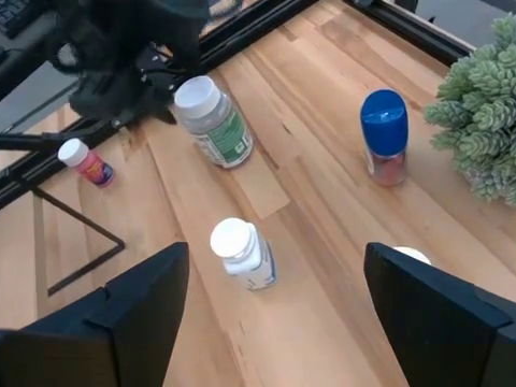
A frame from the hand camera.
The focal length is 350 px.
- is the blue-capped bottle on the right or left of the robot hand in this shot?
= right
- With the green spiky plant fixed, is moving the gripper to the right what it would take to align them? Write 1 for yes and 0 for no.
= 1
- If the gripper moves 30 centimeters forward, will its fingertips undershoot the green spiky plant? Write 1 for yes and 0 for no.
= 0
